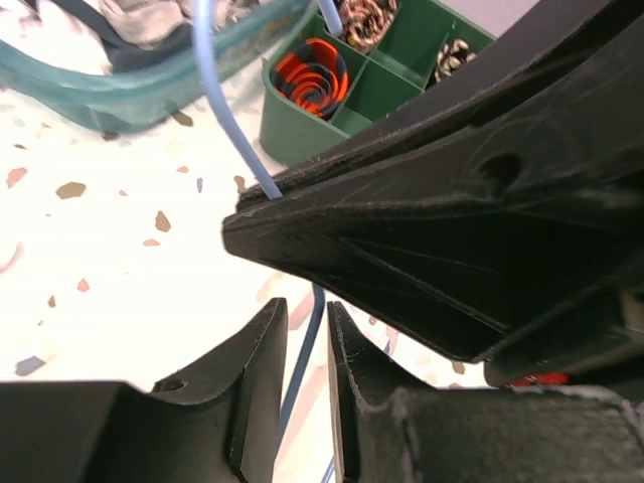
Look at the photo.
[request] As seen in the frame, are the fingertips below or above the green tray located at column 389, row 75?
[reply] Below
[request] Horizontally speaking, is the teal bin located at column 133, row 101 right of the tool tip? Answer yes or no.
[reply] No
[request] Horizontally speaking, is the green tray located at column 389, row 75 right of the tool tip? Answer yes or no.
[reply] Yes
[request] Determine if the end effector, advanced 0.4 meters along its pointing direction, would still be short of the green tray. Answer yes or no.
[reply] No
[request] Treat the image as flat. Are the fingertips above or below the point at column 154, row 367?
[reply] Above
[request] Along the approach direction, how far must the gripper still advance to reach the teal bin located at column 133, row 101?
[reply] 0.168 meters
